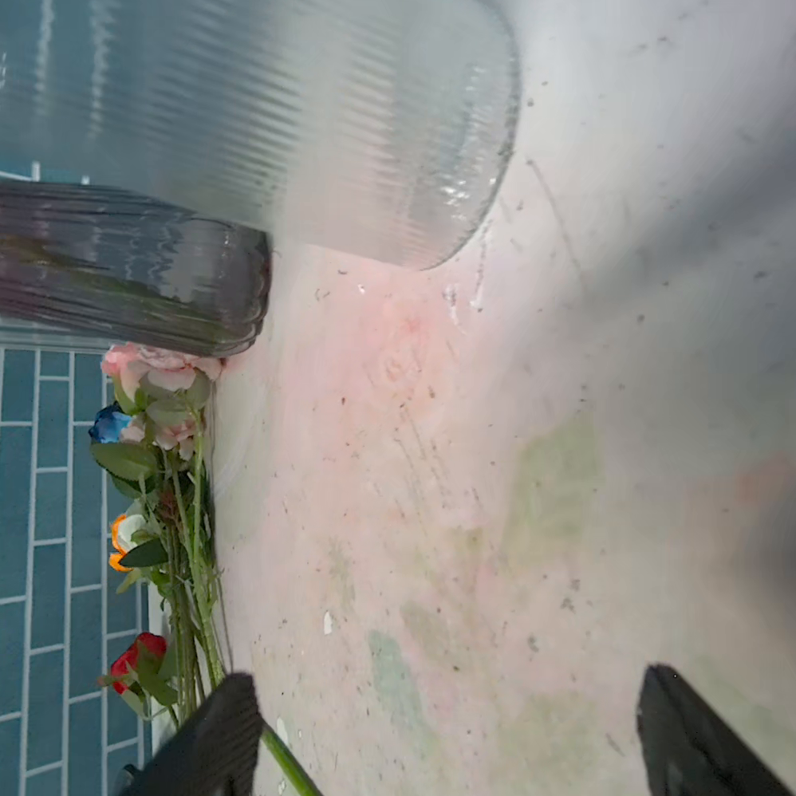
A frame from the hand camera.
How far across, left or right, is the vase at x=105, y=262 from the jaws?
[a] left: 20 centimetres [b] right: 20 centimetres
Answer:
a
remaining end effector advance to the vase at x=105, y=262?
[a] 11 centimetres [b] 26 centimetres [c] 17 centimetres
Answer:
b
